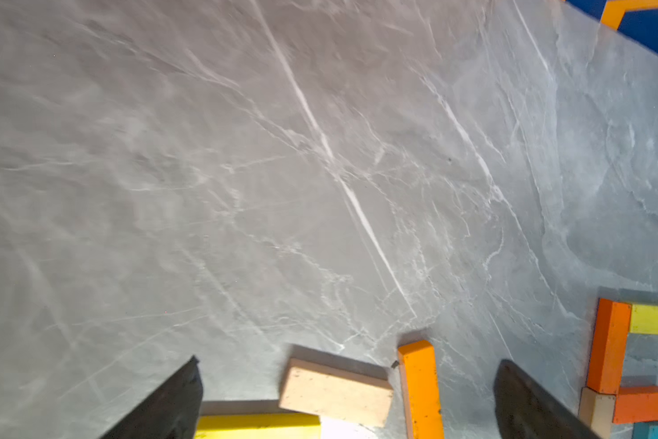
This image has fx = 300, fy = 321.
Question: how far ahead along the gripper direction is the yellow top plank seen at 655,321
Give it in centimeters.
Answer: about 17.8 centimetres

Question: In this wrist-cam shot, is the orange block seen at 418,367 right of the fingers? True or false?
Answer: true

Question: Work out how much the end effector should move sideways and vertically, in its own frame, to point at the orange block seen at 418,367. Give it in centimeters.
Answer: 5.6 centimetres to the right / 13.5 centimetres down

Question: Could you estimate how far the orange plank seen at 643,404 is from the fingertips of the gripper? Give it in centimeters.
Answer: about 42.0 centimetres

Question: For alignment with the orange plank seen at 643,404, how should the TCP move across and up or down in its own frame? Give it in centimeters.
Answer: 31.9 centimetres to the right / 23.7 centimetres down

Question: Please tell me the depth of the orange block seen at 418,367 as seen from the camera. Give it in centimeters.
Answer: about 24.9 centimetres

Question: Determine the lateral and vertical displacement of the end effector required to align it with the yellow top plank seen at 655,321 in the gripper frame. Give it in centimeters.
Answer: 33.5 centimetres to the right / 16.3 centimetres down

